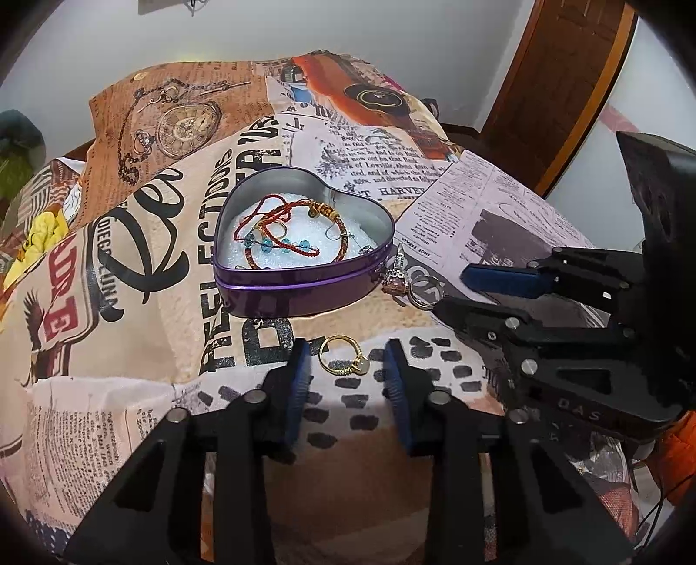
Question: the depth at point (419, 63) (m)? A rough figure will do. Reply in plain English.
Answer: The depth of point (419, 63) is 1.19m.

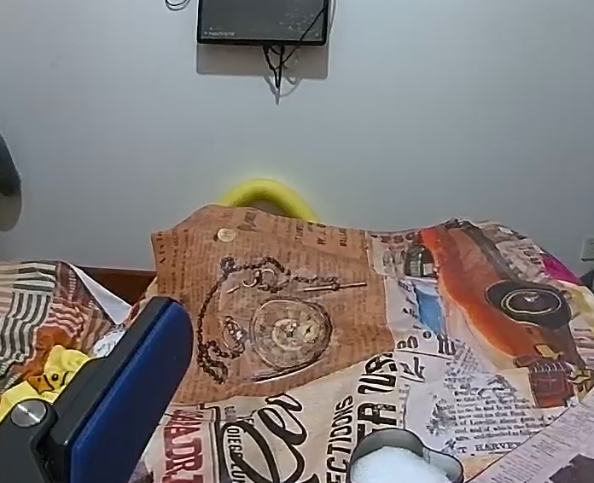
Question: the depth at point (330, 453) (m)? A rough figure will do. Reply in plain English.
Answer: The depth of point (330, 453) is 0.48m.

